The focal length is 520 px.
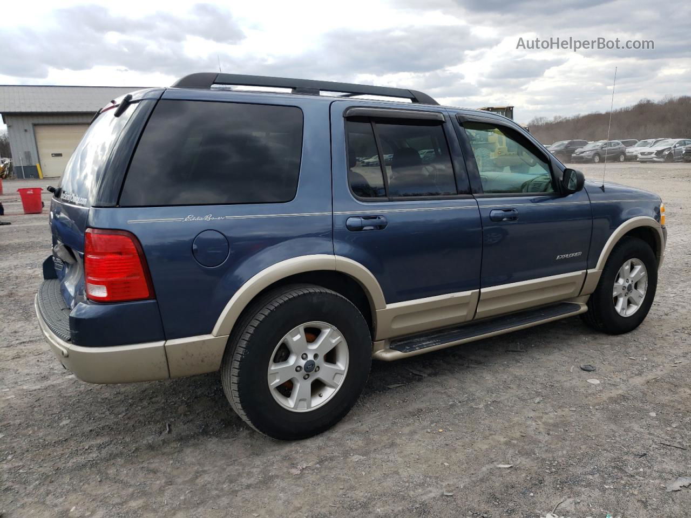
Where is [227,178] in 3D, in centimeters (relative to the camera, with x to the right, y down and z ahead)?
(-62, -42, 273)

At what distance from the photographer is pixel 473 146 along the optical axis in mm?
3705

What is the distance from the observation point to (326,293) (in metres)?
2.90

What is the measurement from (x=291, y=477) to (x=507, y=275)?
2.05 meters

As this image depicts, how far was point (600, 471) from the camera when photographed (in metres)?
2.63

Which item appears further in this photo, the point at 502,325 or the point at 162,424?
the point at 502,325

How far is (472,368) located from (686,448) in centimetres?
144

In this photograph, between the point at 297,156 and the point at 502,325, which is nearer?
the point at 297,156

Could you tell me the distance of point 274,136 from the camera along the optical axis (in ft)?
9.59

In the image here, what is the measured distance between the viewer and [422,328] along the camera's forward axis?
346cm

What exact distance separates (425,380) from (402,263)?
1.03 m

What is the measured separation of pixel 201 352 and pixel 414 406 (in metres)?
1.45

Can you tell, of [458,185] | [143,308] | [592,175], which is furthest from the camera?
[592,175]

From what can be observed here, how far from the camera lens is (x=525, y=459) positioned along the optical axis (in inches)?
108

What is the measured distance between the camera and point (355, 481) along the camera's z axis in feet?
8.51

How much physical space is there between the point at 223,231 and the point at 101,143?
34.2 inches

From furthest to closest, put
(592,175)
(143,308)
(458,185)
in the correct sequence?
1. (592,175)
2. (458,185)
3. (143,308)

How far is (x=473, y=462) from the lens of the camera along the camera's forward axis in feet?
8.96

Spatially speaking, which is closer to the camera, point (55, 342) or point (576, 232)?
point (55, 342)

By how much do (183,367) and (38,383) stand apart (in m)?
1.78

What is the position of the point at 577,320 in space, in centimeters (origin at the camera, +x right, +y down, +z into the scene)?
(225, 59, 505)

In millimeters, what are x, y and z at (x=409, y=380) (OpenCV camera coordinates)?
(461, 877, 3748)

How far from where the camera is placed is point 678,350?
13.8ft
